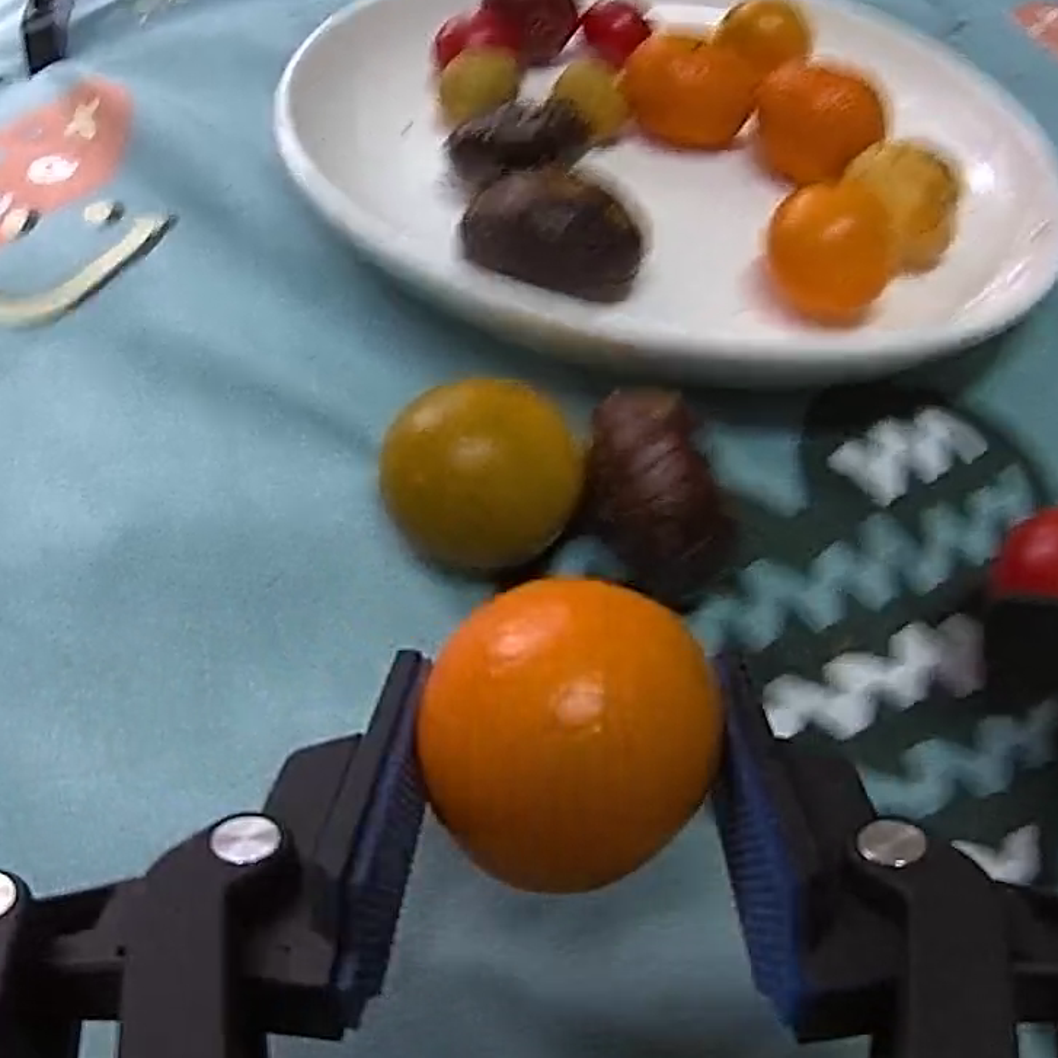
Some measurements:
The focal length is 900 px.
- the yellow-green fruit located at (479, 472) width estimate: 41 millimetres.
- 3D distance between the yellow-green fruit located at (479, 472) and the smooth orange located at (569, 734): 81 millimetres.
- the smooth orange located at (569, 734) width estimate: 37 millimetres.
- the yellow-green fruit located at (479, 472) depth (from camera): 167 millimetres.
